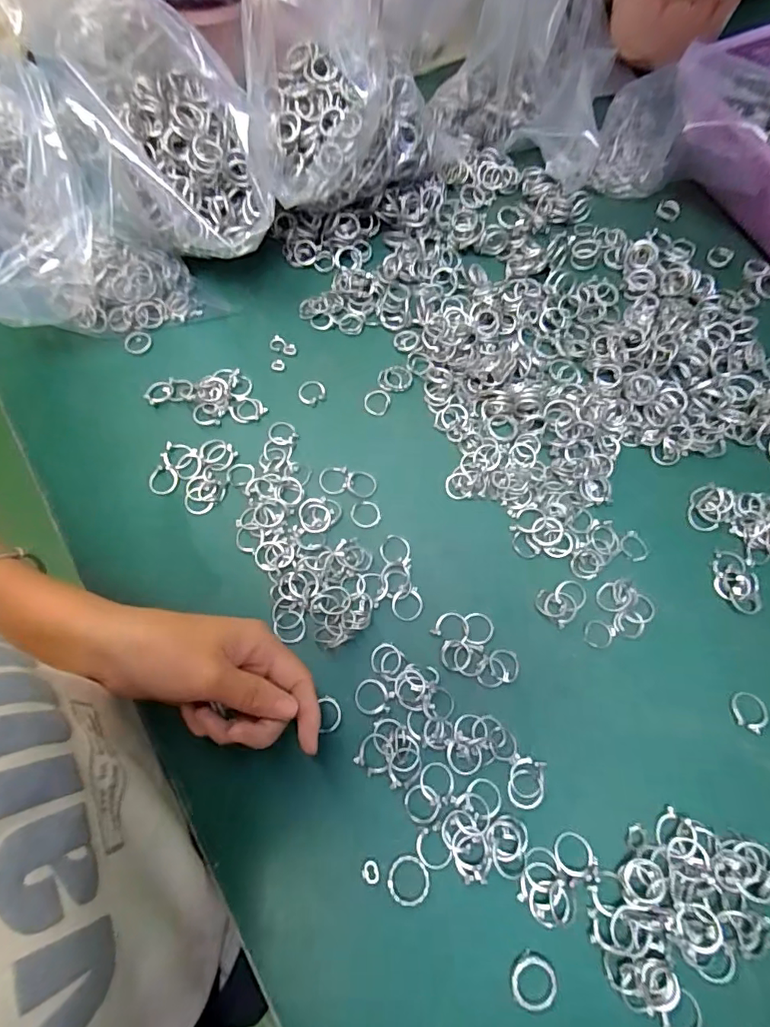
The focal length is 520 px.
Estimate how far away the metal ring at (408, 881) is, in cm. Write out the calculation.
Edges: (408, 854), (408, 907)
Actual size ≈ 3.0 cm
Size in the image = 907 - 854 = 53 px
Depth = focal length × actual size / size in the image = 520 × 3.0 / 53 = 29.4 cm
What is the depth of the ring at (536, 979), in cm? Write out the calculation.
Edges: (532, 951), (532, 1014)
Actual size ≈ 3.3 cm
Size in the image = 1014 - 951 = 63 px
Depth = focal length × actual size / size in the image = 520 × 3.3 / 63 = 27.2 cm
